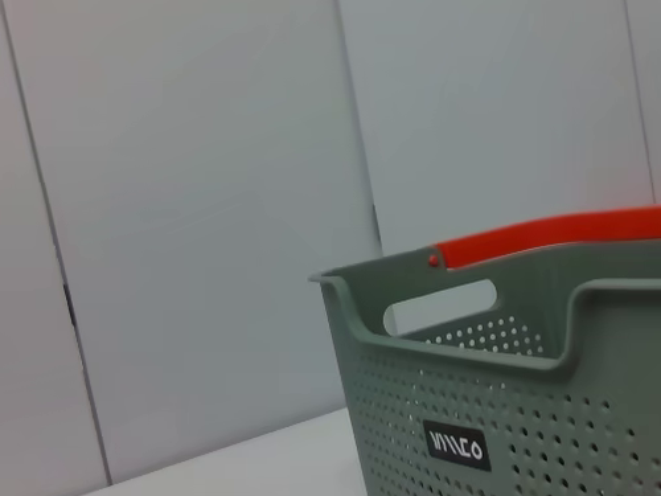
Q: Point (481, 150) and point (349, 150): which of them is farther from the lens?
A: point (349, 150)
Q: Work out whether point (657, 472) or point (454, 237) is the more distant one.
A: point (454, 237)
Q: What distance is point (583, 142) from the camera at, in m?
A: 0.671 metres
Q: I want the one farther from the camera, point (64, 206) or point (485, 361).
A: point (64, 206)
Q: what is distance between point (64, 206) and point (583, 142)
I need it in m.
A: 0.528 metres
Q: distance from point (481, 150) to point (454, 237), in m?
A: 0.108 metres
